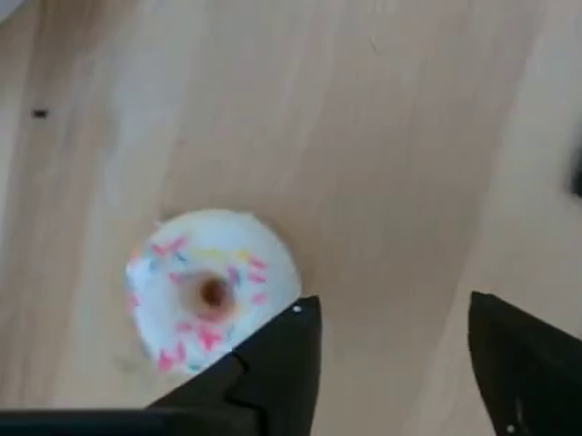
Question: What's the distance to the spot at (526, 354) from the camera position?
Answer: Approximately 7.2 cm.

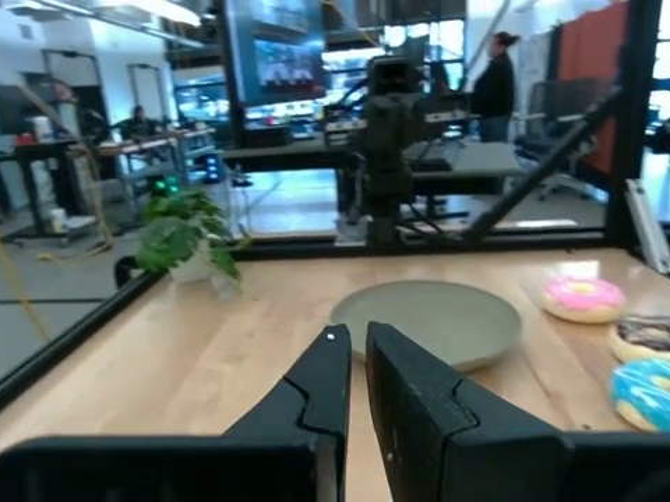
Question: What's the distance to the spot at (41, 110) from the camera position?
Answer: Approximately 392.4 cm.

